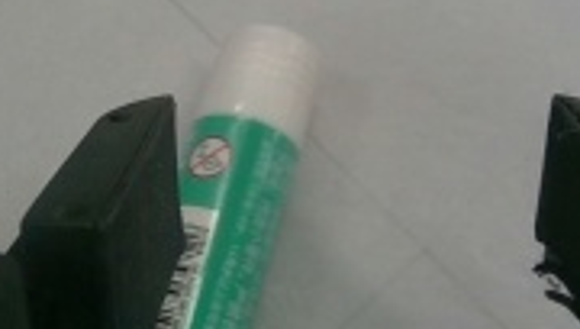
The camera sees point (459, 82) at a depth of 7.2 inches.
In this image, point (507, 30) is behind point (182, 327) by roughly 2.4 inches.
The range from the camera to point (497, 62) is 7.4 inches.
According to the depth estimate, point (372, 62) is 7.4 inches from the camera.
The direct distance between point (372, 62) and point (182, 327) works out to 3.6 inches.
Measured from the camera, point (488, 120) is 7.0 inches away.
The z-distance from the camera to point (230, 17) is 7.6 inches.
